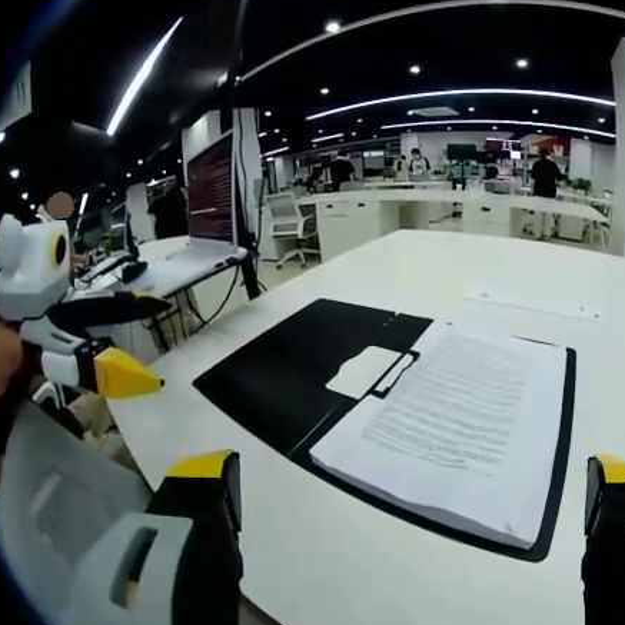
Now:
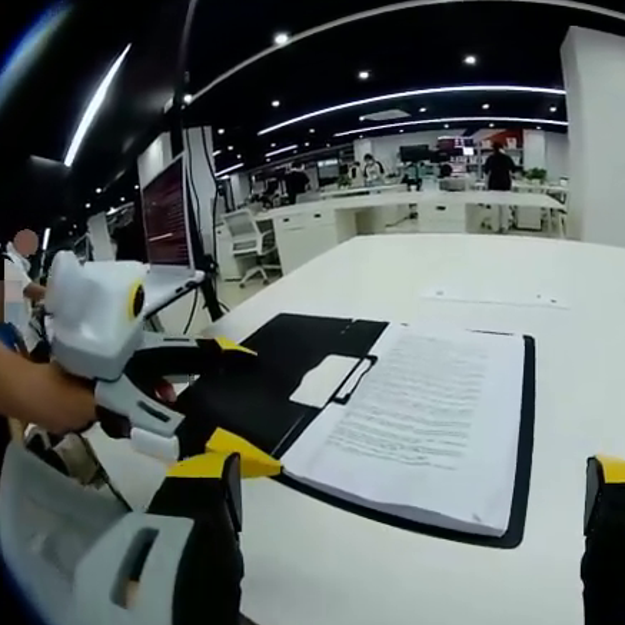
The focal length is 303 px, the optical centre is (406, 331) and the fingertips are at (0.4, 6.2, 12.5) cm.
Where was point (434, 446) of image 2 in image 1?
[472, 451]
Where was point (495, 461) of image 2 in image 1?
[531, 471]
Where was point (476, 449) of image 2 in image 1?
[514, 458]
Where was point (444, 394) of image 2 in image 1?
[484, 398]
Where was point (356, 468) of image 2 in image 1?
[391, 465]
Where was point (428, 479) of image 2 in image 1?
[464, 484]
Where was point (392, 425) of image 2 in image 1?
[431, 424]
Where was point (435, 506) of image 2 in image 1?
[468, 512]
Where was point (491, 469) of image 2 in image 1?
[526, 480]
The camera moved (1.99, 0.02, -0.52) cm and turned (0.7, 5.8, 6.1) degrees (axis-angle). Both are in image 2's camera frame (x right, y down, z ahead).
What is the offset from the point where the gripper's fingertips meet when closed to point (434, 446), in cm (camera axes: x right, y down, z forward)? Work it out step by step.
Same point in image 1: (472, 451)
Lens distortion: too large to triangulate
Depth by eye ≈ 26.7 cm
Right of the camera ≈ 2.6 cm
Down from the camera ≈ 10.8 cm
From the fingertips = (right, down, depth) − fingertips = (2.6, 10.8, 26.7) − (0.4, 6.2, 12.5) = (2.2, 4.6, 14.2) cm
Between the fingers? no
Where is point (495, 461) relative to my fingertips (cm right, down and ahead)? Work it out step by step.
Same point in image 1: (531, 471)
Lens distortion: too large to triangulate
Depth by eye ≈ 24.4 cm
Right of the camera ≈ 7.9 cm
Down from the camera ≈ 11.6 cm
From the fingertips = (right, down, depth) − fingertips = (7.9, 11.6, 24.4) − (0.4, 6.2, 12.5) = (7.5, 5.4, 11.9) cm
Between the fingers? no
